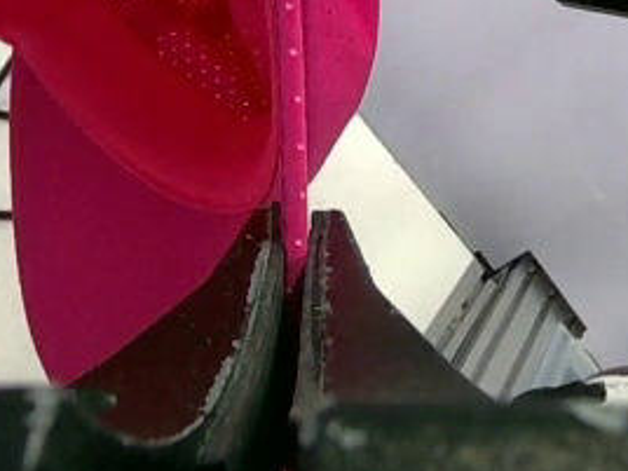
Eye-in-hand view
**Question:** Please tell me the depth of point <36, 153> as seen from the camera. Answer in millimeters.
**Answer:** around 222mm

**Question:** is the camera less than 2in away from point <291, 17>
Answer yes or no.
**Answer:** no

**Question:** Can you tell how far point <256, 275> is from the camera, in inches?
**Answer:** around 4.4in

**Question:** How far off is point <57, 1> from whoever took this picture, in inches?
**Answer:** around 8.2in

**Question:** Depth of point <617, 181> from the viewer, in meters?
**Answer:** around 0.823m

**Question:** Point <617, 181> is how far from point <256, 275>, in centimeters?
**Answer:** around 76.6cm

